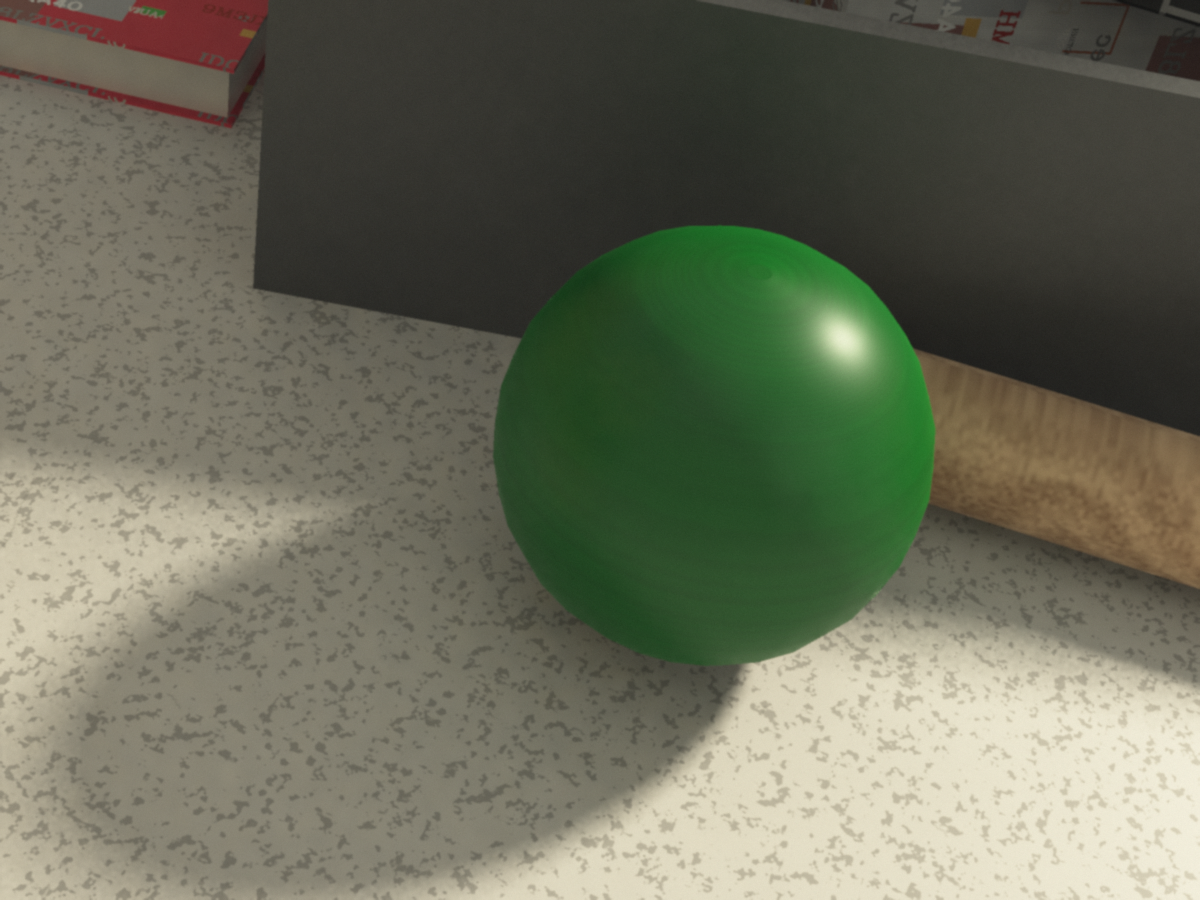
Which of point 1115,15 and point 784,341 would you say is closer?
point 784,341

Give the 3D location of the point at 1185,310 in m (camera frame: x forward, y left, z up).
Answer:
(0.341, -0.103, 0.025)

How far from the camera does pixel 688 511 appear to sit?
264 mm

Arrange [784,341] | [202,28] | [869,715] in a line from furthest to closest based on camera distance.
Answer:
1. [202,28]
2. [869,715]
3. [784,341]

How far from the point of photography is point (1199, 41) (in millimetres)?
423

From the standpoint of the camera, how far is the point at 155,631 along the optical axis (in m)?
0.294

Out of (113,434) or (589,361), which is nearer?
(589,361)

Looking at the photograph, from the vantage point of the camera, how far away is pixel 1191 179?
32.4cm

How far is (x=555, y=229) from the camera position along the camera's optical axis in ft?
1.123

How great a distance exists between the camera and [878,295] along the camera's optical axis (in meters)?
0.345

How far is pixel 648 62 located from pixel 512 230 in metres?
0.042

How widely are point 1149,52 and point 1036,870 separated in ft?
0.683

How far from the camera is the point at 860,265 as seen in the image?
34.2 cm

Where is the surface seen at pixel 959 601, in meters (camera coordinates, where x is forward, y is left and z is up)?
(0.327, -0.061, -0.026)

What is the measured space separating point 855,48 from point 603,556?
0.099 m

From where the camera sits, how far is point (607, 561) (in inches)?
10.67

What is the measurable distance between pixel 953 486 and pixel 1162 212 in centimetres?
5.8
